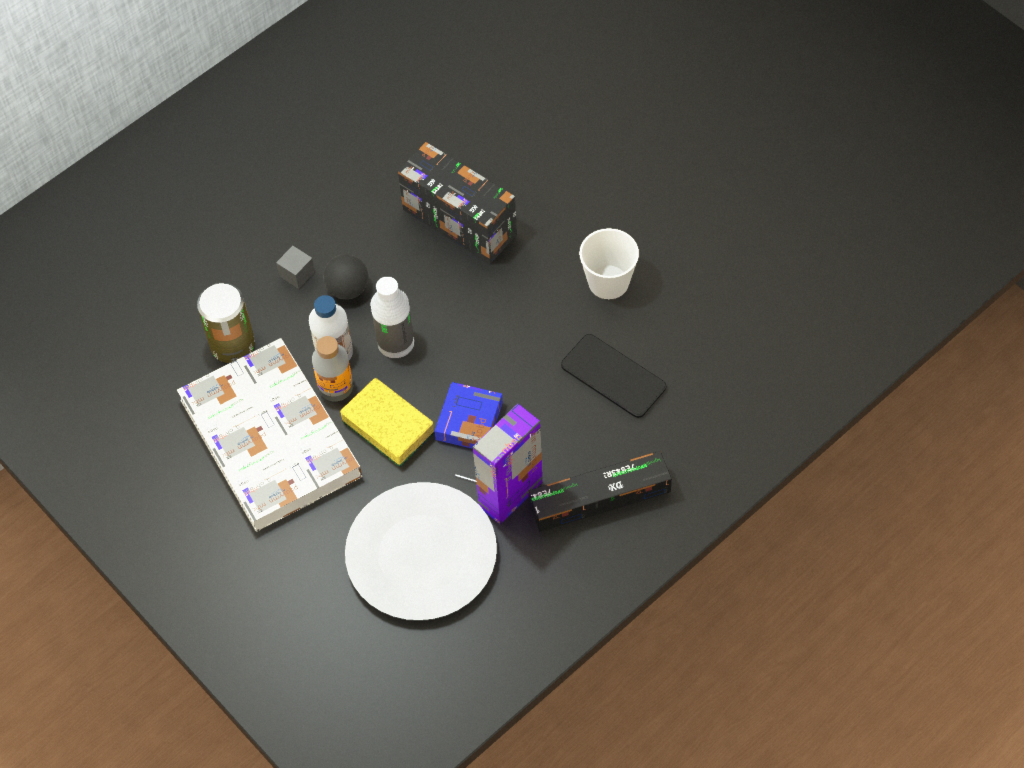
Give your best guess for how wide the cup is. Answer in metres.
around 0.08 m
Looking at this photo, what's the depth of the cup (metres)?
around 3.03 m
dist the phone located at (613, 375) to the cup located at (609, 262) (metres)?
around 0.19 m
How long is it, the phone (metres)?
around 0.14 m
